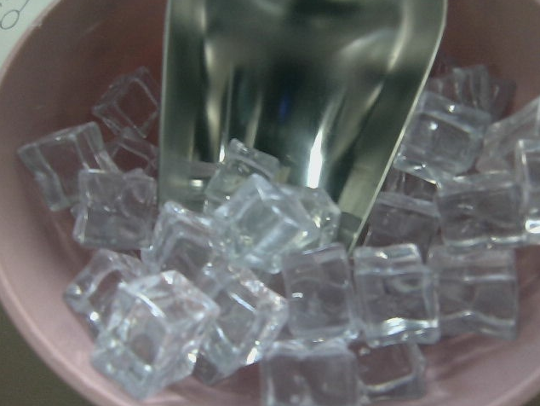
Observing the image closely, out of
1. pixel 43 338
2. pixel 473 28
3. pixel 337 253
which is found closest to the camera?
pixel 43 338

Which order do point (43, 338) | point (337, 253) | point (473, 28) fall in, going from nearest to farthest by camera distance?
point (43, 338), point (337, 253), point (473, 28)

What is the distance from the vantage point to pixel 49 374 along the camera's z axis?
18.0 cm

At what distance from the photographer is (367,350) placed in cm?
13.7

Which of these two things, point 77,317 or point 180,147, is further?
point 180,147

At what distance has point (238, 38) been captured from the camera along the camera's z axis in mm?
156

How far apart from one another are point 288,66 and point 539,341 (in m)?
0.131

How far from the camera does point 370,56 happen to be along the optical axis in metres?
0.155

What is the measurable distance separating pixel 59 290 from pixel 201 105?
8.5 cm

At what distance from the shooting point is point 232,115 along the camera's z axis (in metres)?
0.162

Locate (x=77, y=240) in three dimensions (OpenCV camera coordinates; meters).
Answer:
(-0.068, 0.013, 0.140)

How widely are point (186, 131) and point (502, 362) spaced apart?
0.137 meters

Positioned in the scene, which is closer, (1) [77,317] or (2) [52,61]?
(1) [77,317]

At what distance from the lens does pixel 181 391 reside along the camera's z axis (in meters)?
0.117

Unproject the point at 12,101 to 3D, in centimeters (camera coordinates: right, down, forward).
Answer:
(-9.9, -3.9, 15.3)

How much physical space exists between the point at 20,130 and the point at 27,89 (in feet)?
0.055

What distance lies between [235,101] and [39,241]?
0.092 meters

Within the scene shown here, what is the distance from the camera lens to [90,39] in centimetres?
17.0

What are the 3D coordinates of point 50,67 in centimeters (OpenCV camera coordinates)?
(-9.0, -5.5, 16.2)

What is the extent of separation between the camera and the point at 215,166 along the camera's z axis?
0.525ft

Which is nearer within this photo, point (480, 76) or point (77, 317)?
point (77, 317)

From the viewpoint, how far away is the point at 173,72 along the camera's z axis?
0.145 metres

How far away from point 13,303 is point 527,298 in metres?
0.168
